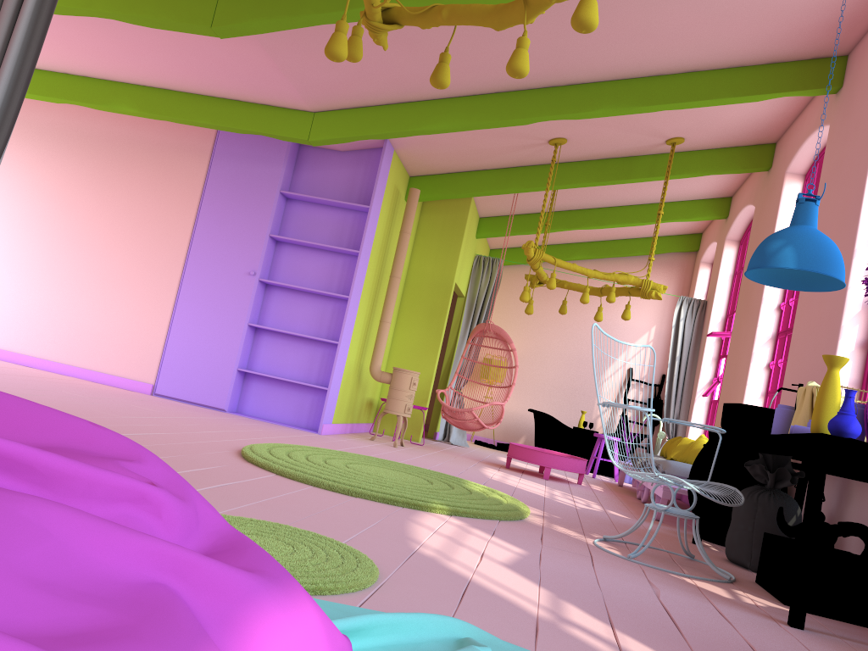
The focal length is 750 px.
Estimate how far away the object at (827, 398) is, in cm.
352.0
